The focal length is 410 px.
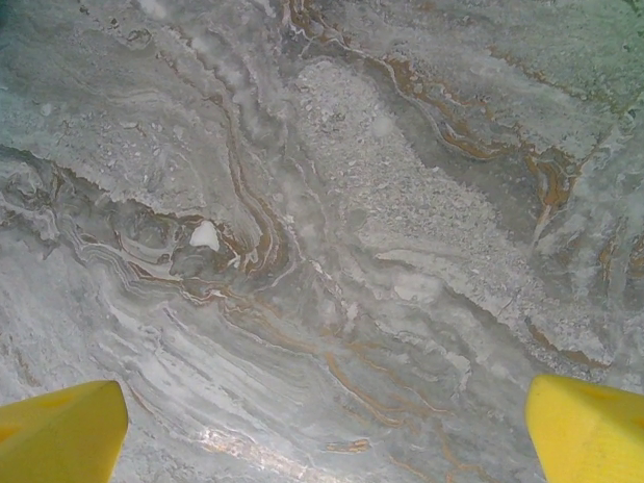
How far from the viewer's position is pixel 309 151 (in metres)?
0.24

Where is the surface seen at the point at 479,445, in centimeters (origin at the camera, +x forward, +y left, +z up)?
(19.7, -7.7, -10.0)

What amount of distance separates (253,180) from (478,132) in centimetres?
13.2

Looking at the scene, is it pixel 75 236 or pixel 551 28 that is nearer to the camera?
pixel 551 28

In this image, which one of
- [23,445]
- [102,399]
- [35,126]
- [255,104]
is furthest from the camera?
[35,126]

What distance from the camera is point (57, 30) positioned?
0.32 m

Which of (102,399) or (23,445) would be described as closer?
(23,445)

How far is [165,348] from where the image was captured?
255 millimetres

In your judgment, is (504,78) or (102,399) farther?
(504,78)

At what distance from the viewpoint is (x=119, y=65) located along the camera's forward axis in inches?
11.64

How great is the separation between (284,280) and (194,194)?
85 mm

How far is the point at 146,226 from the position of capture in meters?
0.27

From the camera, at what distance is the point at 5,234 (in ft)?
1.01

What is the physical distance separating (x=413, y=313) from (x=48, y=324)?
0.831 feet

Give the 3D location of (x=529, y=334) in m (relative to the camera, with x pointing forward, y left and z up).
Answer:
(0.197, -0.101, -0.046)

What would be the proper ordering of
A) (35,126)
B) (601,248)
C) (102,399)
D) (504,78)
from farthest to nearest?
1. (35,126)
2. (504,78)
3. (601,248)
4. (102,399)

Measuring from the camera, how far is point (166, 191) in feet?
0.88

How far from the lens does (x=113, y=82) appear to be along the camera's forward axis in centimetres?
29.5

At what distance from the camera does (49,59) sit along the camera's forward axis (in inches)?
12.50

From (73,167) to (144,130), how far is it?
65 millimetres

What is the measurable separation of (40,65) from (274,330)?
11.30 inches

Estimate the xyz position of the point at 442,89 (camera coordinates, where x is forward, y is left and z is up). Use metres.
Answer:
(0.225, -0.067, 0.085)

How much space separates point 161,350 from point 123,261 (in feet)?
0.22
